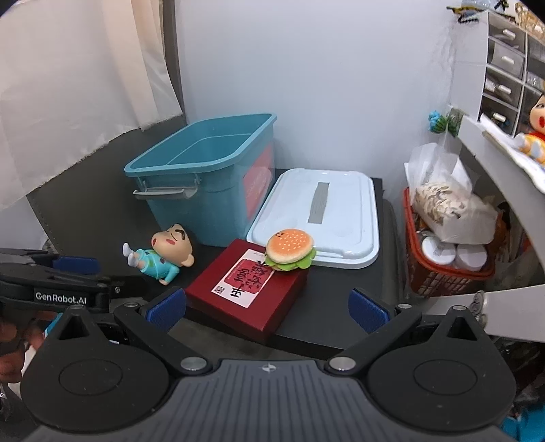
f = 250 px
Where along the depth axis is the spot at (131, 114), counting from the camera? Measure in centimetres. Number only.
38.3
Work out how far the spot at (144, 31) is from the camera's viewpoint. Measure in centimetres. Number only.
35.2
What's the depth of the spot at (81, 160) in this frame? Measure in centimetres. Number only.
29.6
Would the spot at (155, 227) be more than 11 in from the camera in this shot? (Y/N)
Y
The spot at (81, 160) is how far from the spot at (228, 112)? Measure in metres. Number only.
0.378
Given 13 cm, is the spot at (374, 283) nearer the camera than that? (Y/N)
N
